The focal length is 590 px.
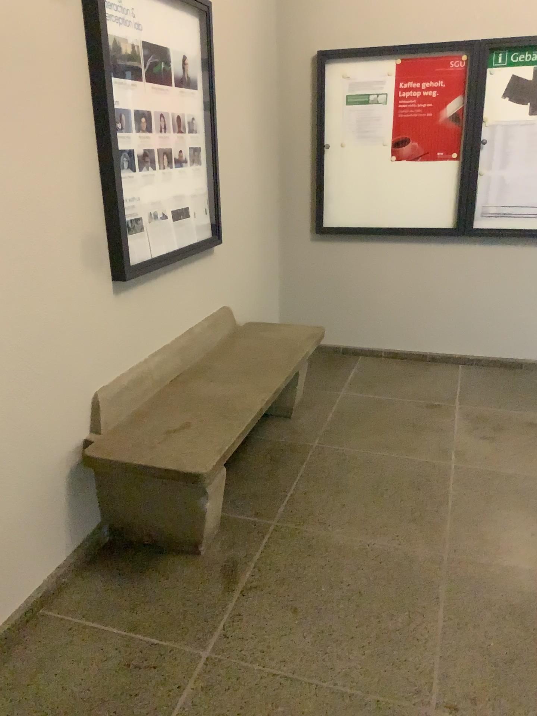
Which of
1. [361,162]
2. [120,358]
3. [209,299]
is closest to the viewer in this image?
[120,358]

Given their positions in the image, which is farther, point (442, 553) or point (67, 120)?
point (442, 553)

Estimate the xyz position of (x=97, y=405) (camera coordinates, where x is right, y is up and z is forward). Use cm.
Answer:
(-65, -21, 227)

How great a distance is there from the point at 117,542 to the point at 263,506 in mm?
620

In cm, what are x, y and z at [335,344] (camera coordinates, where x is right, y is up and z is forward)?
(50, 4, 434)

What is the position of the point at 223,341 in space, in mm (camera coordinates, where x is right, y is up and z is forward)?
(-239, 49, 3256)

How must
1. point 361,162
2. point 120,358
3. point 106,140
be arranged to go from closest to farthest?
point 106,140
point 120,358
point 361,162

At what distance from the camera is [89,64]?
2049mm

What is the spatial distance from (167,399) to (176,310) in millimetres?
524

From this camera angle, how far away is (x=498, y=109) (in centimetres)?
354

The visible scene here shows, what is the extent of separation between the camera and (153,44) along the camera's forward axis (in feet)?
7.93

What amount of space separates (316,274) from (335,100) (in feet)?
3.75

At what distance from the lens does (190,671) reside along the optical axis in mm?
1755

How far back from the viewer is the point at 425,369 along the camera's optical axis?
4.02 metres

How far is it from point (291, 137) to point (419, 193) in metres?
0.94

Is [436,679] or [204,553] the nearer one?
[436,679]

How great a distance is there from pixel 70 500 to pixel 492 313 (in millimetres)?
2913

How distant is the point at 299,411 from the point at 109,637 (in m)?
1.79

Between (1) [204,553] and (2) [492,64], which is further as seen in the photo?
(2) [492,64]

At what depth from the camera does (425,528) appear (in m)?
2.38

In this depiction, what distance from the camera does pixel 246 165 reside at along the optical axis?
3.60 meters

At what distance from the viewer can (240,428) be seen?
2.31 m

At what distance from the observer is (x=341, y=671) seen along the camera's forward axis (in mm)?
1743
